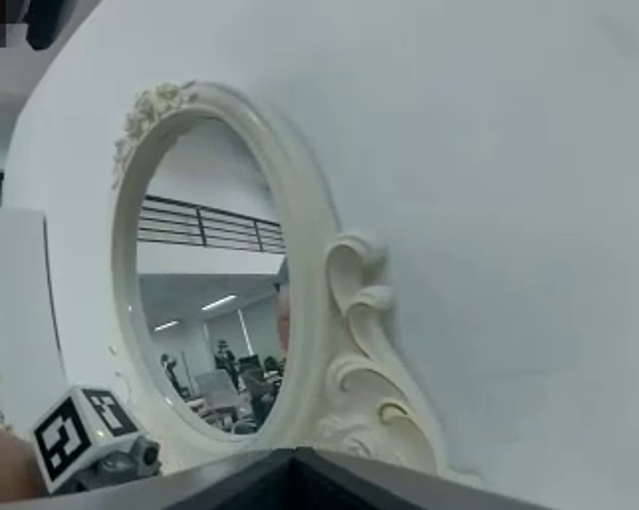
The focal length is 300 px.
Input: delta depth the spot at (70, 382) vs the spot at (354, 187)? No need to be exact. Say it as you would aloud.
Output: Twenty-one inches
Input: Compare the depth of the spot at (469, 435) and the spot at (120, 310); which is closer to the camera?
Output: The spot at (469, 435)
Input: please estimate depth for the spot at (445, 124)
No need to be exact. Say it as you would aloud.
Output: Eleven inches
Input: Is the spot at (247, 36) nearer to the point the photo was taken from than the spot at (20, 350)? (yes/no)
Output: Yes
